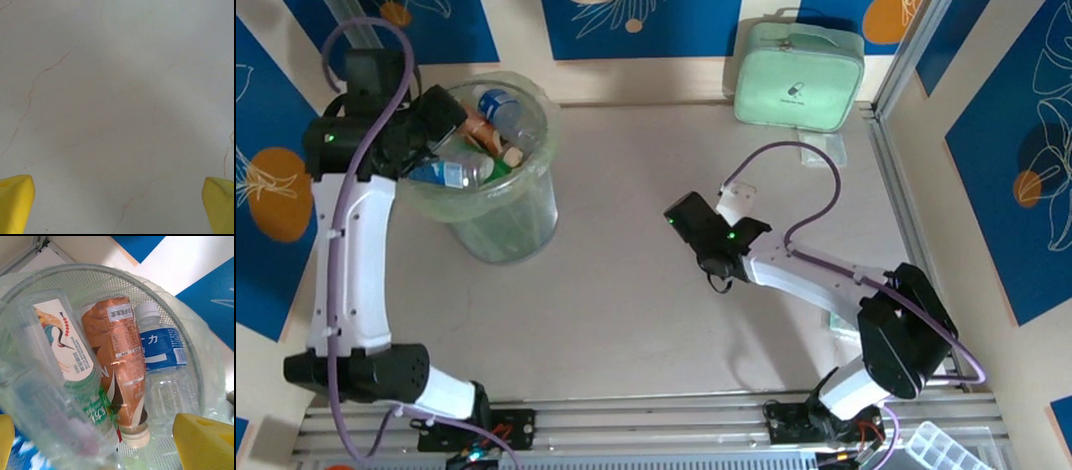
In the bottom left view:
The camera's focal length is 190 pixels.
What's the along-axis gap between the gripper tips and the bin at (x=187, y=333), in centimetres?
Still 17.2 cm.
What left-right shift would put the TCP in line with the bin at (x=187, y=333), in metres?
0.128 m right, more or less.
